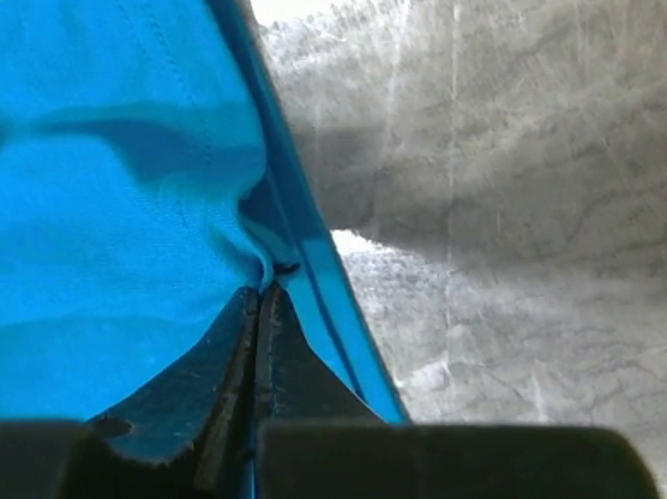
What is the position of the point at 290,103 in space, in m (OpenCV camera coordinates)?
(-0.010, -0.034, 0.154)

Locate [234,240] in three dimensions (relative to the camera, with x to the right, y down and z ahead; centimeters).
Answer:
(-2.4, -0.2, 16.2)

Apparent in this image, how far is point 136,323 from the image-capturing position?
8.09 inches

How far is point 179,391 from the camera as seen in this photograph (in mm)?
88

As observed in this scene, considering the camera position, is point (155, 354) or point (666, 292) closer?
point (666, 292)

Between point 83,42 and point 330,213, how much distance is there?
0.075 m

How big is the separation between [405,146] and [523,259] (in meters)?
0.036

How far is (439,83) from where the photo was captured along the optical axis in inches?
5.50

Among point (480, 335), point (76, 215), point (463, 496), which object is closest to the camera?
point (463, 496)

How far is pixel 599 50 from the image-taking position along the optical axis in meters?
0.126

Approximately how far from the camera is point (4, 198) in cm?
19.6

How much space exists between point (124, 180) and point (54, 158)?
0.025m

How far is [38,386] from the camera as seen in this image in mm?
243

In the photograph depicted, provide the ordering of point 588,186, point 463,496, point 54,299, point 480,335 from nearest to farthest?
point 463,496 < point 588,186 < point 480,335 < point 54,299

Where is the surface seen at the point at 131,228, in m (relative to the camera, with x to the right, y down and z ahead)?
(-0.055, -0.006, 0.180)

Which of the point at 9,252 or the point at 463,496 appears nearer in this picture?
the point at 463,496

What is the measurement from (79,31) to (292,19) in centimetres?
5.6

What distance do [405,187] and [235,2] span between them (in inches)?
2.23

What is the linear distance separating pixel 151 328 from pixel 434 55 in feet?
0.392

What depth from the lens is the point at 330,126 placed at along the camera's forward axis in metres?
0.153

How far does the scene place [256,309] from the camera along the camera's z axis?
12.6cm

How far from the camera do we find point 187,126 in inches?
6.38

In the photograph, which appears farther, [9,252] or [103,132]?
[9,252]
